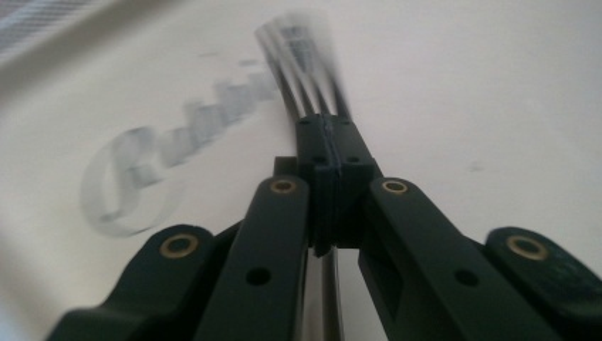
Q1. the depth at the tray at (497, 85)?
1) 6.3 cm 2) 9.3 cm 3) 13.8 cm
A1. 3

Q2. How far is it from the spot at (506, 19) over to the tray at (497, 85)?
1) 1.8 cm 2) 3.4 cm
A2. 2

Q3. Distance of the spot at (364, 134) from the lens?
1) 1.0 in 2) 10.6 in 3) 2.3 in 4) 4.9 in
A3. 4

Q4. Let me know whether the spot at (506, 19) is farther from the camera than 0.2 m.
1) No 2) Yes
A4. 1

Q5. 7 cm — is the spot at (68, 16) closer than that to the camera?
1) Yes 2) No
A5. 2

